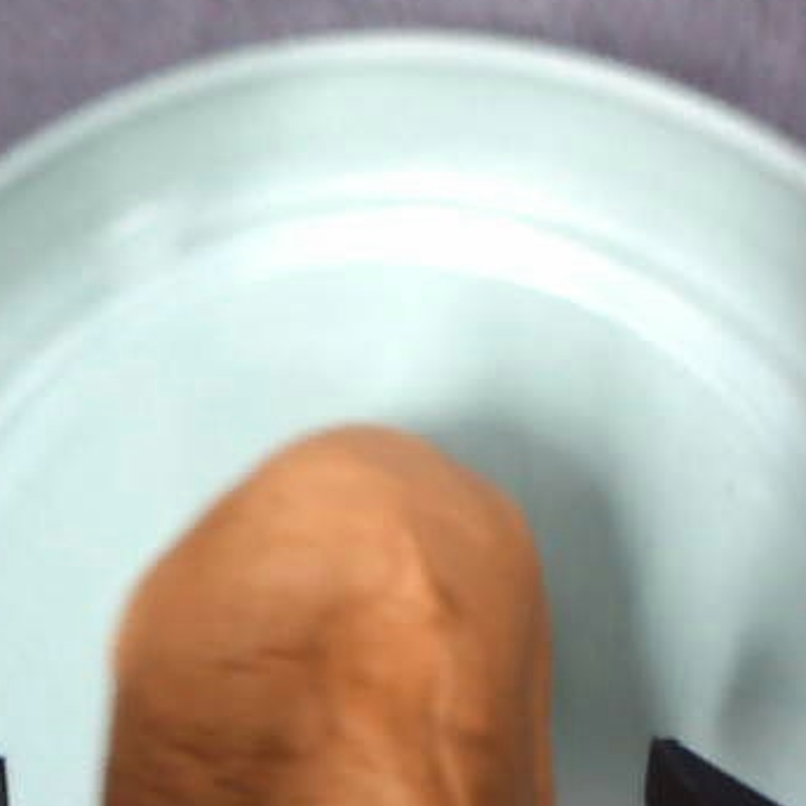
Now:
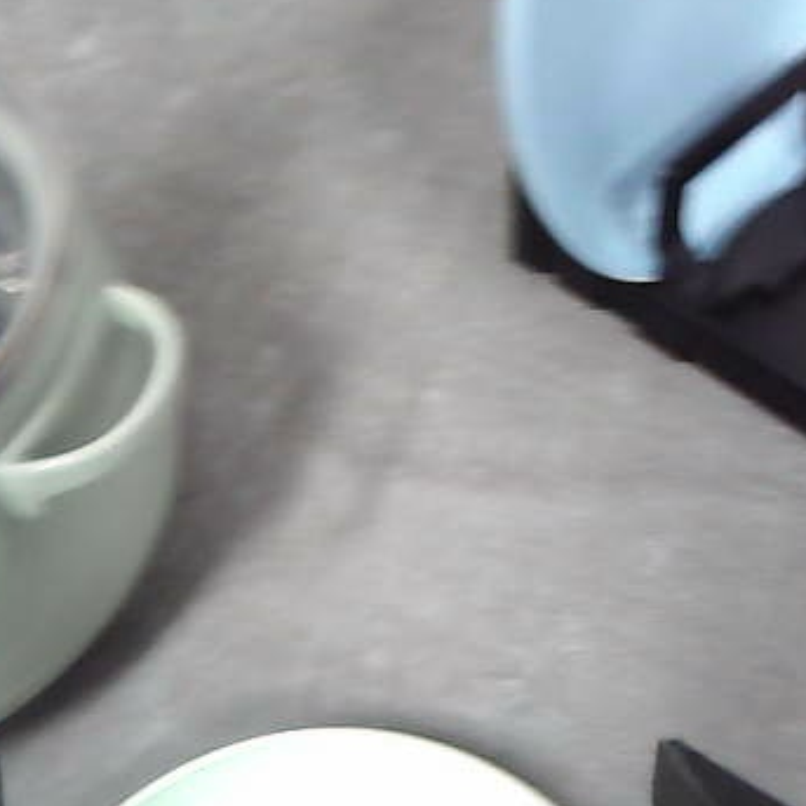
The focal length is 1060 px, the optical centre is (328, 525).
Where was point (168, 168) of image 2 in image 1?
out of view
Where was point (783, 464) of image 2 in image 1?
out of view
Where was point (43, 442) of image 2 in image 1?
out of view
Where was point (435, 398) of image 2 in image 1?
out of view
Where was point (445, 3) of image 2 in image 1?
out of view
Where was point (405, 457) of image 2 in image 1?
out of view
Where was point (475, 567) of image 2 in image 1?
out of view
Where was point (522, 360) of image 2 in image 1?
out of view
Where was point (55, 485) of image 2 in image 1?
out of view
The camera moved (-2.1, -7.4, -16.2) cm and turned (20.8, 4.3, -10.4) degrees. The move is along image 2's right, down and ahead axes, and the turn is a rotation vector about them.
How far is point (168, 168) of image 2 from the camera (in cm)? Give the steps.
Same point in image 1: out of view, so can't triangulate
Depth: about 53.4 cm
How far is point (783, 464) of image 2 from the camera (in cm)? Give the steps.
Same point in image 1: out of view, so can't triangulate
Depth: about 39.6 cm
